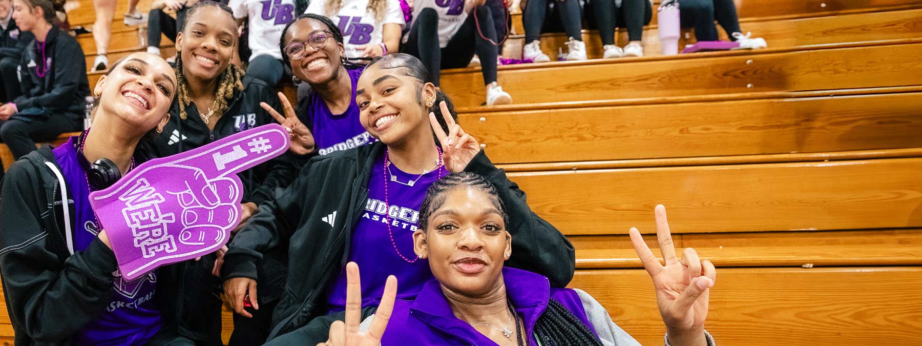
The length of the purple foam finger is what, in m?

0.4m

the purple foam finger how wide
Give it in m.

0.2m

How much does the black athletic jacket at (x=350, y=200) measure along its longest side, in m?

0.8m

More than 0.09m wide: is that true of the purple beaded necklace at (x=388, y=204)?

yes

